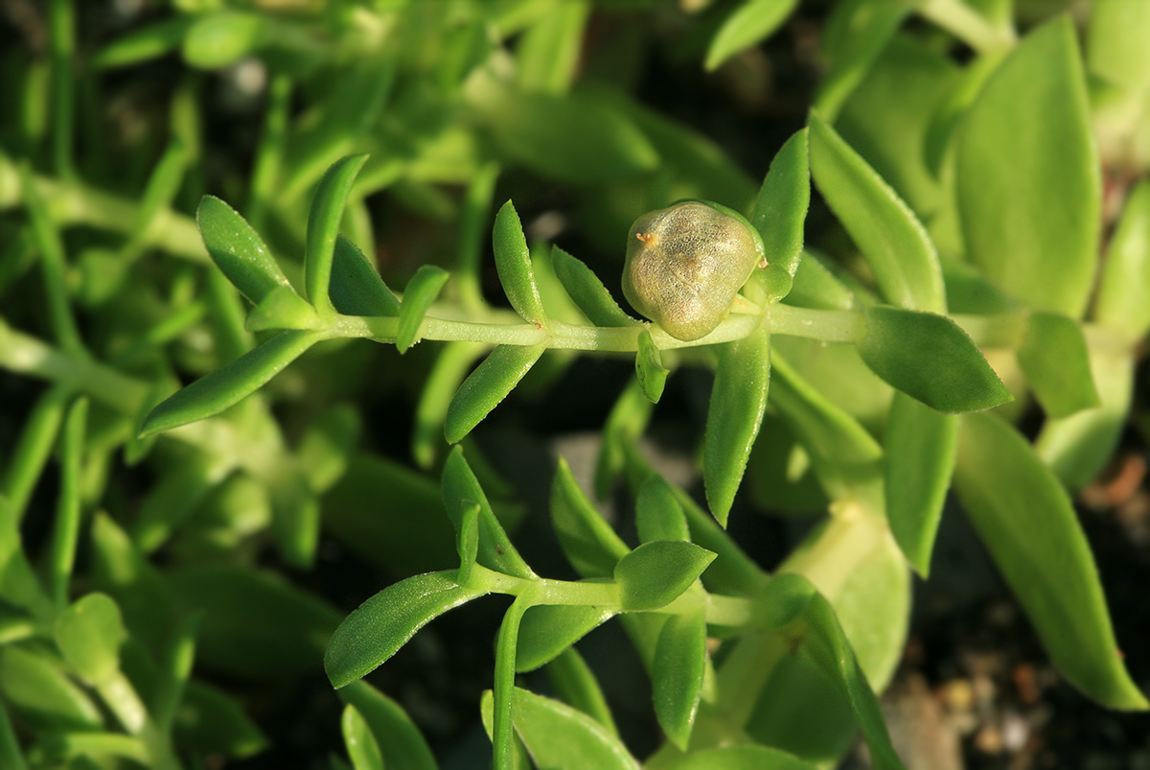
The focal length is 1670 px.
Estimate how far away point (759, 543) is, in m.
0.15
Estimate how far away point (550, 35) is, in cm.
15.2
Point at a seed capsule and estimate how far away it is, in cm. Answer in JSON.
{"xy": [689, 266], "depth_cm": 9.7}
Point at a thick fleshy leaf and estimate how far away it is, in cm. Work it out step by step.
Location: (1033, 174)
Edge pixels: (1033, 32), (1035, 308)
Span in pixels = √((1035 − 1033)² + (308 − 32)²) = 276 px
Real span ≈ 2.1 cm
Distance from the camera = focal length × real span ÷ span in pixels = 1670 × 2.1 ÷ 276 = 12.7 cm
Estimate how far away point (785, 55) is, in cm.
17.3
